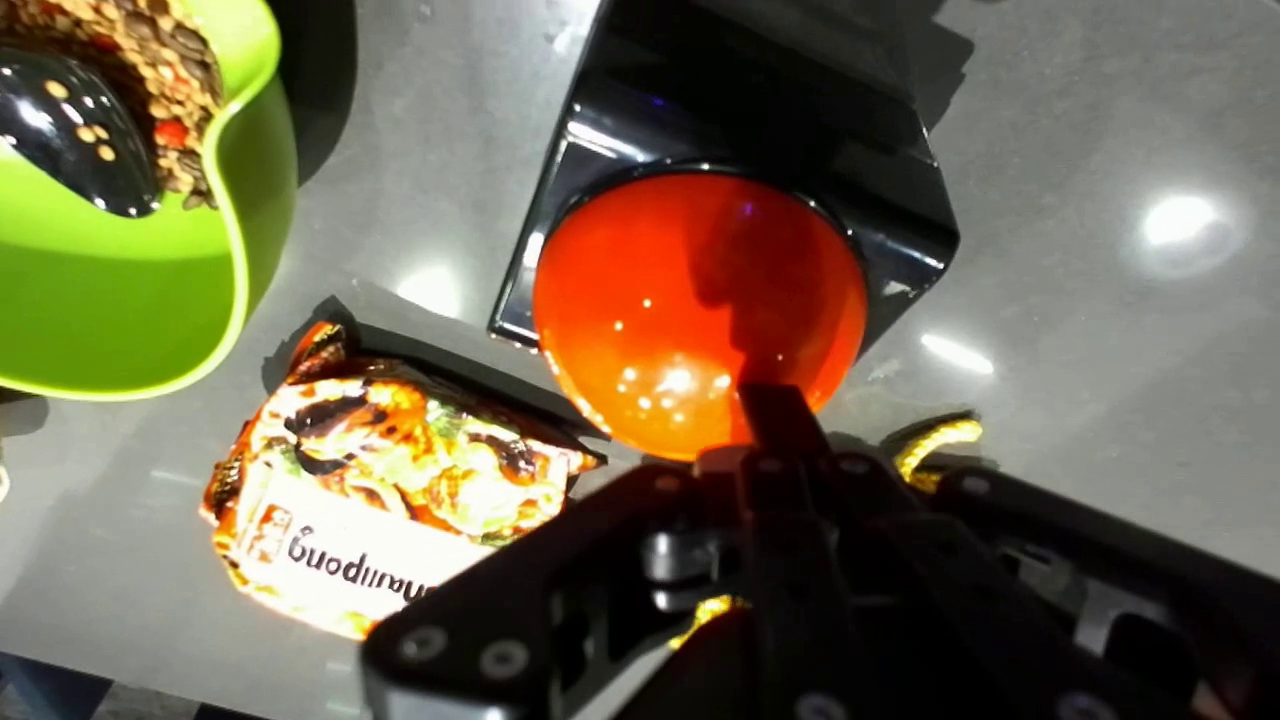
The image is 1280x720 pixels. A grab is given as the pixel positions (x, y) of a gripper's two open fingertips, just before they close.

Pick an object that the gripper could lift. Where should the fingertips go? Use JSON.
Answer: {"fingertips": [[865, 433], [1016, 421]]}

